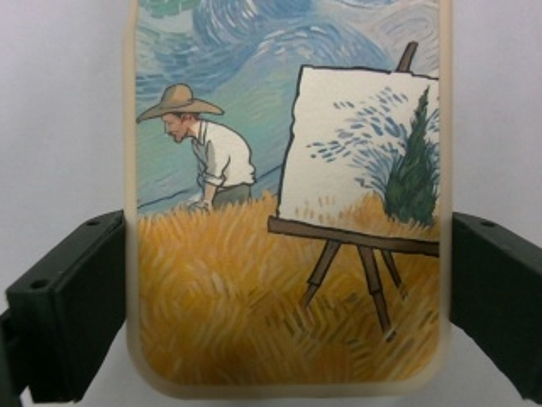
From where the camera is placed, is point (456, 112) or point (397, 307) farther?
point (456, 112)

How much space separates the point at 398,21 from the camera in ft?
0.268

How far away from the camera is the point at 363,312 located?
0.270 feet

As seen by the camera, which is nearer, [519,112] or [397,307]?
[397,307]

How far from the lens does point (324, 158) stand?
0.082 m

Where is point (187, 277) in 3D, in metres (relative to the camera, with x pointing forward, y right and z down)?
(0.081, -0.019, 0.016)

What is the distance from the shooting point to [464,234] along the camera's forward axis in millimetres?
81

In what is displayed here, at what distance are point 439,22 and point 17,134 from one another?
0.369ft

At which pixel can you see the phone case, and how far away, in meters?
(285,211), 0.081 meters

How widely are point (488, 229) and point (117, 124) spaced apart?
96mm

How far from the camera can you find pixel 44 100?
101 millimetres

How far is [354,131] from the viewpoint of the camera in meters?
0.082

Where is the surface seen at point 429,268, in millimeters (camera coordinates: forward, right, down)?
(83, 35, 14)

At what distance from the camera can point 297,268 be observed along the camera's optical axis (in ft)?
0.268

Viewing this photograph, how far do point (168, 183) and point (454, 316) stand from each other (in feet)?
0.236

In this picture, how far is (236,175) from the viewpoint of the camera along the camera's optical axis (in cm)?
8.1
